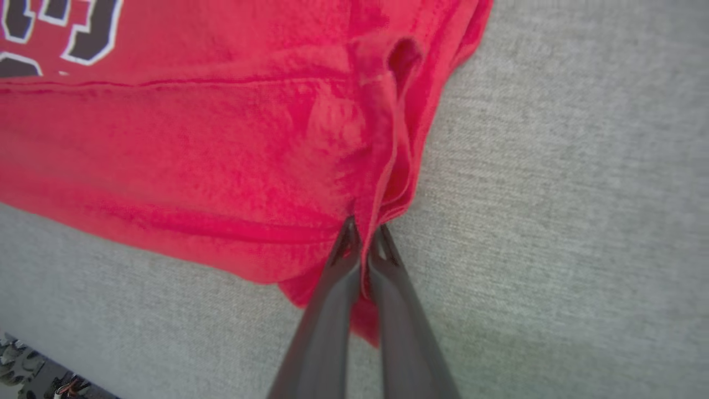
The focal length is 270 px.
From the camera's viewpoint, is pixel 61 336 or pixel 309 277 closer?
pixel 309 277

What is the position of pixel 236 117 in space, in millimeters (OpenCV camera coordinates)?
(-44, -30, 101)

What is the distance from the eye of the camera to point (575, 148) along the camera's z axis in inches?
3.29

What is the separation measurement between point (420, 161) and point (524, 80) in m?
0.041

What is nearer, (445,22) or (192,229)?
(445,22)

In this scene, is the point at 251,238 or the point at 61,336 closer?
the point at 251,238

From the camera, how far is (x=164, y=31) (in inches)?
4.09

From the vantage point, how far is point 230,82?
9.9 cm

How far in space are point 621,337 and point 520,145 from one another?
70mm

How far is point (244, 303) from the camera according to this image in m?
0.110

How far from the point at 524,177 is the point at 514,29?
0.157 feet

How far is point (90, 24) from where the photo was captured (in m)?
0.112

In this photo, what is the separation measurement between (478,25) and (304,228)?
0.089 metres

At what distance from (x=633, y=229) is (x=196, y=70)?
0.159 metres

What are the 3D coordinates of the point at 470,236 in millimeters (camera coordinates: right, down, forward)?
(39, 13, 91)

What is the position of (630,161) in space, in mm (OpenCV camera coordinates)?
(86, -11, 81)

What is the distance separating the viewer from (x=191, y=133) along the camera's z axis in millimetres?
105

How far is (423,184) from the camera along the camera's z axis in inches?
3.65

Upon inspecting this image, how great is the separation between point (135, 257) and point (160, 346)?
0.043m

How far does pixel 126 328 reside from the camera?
12.7 centimetres

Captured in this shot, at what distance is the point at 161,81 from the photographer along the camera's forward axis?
0.104 metres
